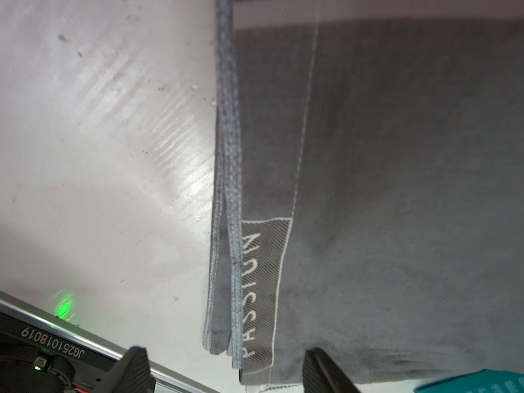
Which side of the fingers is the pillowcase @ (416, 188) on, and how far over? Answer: Right 7.6 cm.
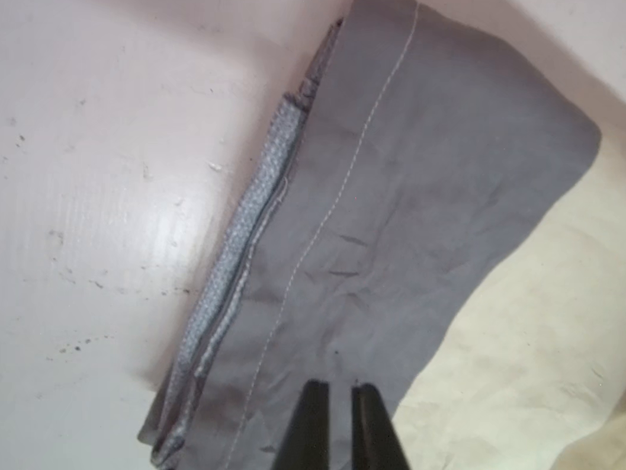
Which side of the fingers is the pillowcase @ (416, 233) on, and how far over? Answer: Right 3.0 cm.
